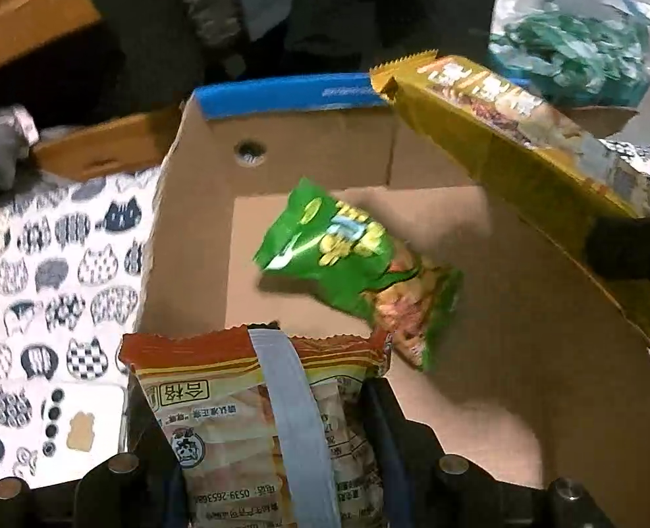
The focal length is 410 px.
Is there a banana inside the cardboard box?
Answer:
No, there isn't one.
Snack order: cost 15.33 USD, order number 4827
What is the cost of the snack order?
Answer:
15.33 USD
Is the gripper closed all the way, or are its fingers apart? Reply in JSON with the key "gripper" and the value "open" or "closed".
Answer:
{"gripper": "open"}
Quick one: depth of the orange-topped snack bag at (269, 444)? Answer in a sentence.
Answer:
The z-distance from the camera to the orange-topped snack bag at (269, 444) is 80 mm.
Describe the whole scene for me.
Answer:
A cardboard box holds a shiny green snack bag, with a long gold packet at its upper right side. In the foreground, an orange-topped bag with a pale strip down it sits at the dark gripper. Fabric with a cat pattern lies to the left, and a clear container or bag of green-wrapped items is in the top right corner.
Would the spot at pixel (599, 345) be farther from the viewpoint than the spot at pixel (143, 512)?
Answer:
Yes.
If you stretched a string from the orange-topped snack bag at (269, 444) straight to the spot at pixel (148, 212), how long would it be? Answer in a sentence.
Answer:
Going straight from the orange-topped snack bag at (269, 444) to the spot at pixel (148, 212) covers 299 mm.
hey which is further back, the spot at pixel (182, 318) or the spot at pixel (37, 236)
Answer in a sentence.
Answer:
Of the two, the spot at pixel (182, 318) and the spot at pixel (37, 236), the farther is the spot at pixel (37, 236).
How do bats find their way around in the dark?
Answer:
Many bats use echolocation, making high-pitched sounds and listening for the echoes.
